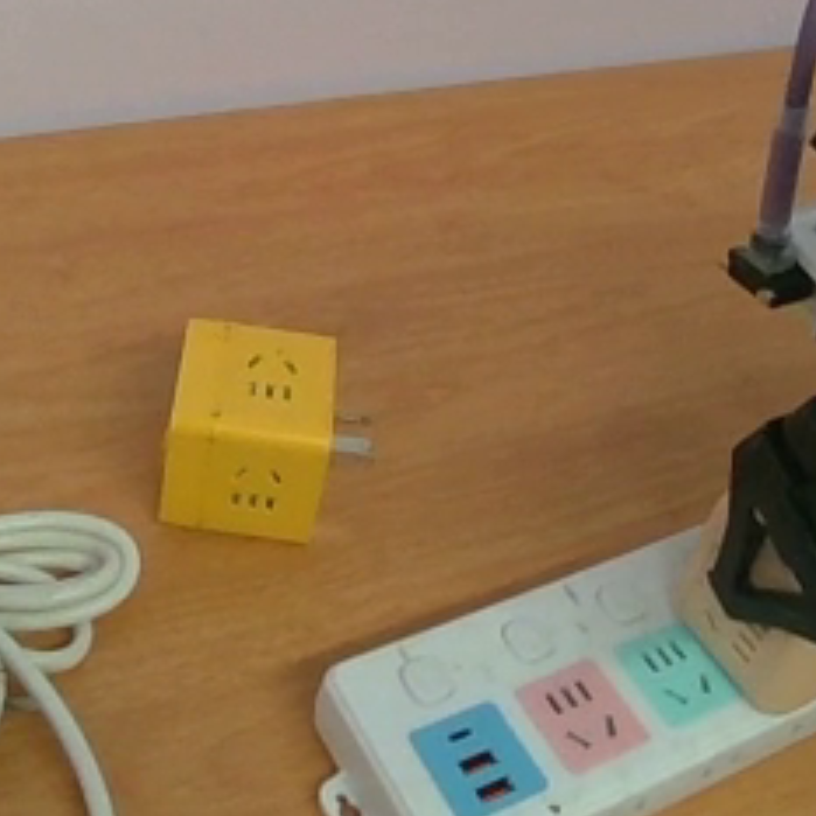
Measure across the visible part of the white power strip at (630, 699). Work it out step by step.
Real size ≈ 8.0 cm
Opposite edges: (573, 576), (677, 798)
Size in the image = sqrt((677 - 573)^2 + (798 - 576)^2) = 245 px
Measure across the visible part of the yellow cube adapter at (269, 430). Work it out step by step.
Real size ≈ 7.6 cm
Opposite edges: (255, 533), (283, 331)
Size in the image = sqrt((283 - 255)^2 + (533 - 331)^2) = 204 px
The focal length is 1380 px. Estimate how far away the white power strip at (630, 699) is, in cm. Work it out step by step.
Depth = focal length * real size / size in the image = 1380 * 8.0 / 245 = 45.1 cm
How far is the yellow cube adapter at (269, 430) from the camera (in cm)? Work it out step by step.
Depth = focal length * real size / size in the image = 1380 * 7.6 / 204 = 51.4 cm
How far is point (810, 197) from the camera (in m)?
0.77
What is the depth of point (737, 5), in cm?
86.7
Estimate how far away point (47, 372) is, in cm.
57.6
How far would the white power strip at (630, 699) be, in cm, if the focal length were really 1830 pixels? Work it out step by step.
Depth = focal length * real size / size in the image = 1830 * 8.0 / 245 = 59.8 cm
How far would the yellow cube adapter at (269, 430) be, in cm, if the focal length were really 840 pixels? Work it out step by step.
Depth = focal length * real size / size in the image = 840 * 7.6 / 204 = 31.3 cm
